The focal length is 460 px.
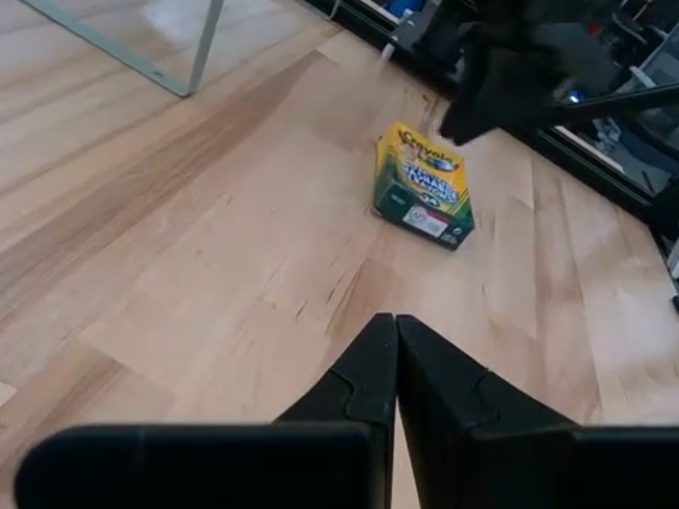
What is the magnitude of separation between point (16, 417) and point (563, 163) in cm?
61.2

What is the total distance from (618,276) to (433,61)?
0.33 m

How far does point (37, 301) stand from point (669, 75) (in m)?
3.73

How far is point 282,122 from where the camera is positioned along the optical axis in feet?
1.17

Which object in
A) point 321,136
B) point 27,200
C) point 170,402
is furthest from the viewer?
point 321,136

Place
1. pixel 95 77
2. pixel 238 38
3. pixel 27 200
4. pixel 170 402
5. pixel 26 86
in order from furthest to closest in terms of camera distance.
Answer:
1. pixel 238 38
2. pixel 95 77
3. pixel 26 86
4. pixel 27 200
5. pixel 170 402

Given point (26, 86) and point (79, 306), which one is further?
point (26, 86)

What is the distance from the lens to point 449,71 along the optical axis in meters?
0.56

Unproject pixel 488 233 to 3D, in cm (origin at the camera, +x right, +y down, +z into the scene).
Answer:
(12.6, -1.7, 38.3)

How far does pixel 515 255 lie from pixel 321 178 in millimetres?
177

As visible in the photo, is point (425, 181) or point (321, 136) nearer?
point (425, 181)

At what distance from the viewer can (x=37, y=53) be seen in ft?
0.93

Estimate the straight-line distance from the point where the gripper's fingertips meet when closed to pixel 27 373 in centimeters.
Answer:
13.7

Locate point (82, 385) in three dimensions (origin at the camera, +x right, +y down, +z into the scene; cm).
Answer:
(-9.4, 4.8, 16.9)

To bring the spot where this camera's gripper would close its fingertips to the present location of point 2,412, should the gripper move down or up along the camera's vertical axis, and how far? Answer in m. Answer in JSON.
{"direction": "down", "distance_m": 0.032}

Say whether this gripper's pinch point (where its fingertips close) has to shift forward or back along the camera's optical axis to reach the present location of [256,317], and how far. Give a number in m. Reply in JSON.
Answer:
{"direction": "forward", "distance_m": 0.114}

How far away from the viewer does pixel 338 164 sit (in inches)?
13.80

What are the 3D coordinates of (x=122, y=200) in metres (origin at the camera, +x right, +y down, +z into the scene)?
(-0.110, -0.028, 0.235)

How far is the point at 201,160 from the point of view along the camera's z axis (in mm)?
282

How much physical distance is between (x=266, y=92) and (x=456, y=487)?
0.36 metres

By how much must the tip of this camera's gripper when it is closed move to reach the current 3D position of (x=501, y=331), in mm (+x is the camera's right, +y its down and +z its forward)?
(94, 31, 191)

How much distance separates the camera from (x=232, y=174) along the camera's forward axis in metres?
0.29

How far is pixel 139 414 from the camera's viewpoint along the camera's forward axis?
0.559 feet

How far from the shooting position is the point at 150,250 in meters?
0.22

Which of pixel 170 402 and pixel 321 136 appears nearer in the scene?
pixel 170 402

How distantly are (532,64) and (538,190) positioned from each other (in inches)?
8.20

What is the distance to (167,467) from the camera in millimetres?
35
